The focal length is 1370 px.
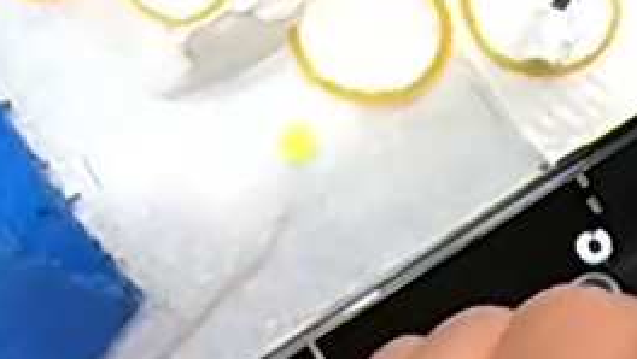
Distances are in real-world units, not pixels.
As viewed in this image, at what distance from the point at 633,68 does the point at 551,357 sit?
0.10m

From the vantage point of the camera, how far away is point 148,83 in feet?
0.82

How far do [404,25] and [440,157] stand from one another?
26 mm

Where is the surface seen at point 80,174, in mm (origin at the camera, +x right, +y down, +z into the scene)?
(-41, -1, 244)

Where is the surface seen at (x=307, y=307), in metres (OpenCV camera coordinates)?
(-0.002, 0.022, 0.236)

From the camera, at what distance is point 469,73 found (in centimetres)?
25.0

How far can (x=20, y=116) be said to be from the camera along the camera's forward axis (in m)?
0.25

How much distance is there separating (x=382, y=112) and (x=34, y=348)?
7.2 centimetres

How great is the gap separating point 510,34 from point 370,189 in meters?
0.04

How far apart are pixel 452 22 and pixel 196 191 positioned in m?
0.06

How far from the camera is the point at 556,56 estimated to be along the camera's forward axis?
0.24 metres

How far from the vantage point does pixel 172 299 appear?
0.24m

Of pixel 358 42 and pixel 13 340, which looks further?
pixel 358 42

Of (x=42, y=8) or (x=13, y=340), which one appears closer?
(x=13, y=340)

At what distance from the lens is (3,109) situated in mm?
243

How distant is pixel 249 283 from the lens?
237 millimetres

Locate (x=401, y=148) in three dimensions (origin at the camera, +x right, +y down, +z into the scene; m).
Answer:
(0.015, -0.006, 0.247)

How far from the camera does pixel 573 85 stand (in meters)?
0.24

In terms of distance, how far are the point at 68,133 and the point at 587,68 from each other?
0.09 m

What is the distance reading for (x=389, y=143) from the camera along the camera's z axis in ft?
0.81
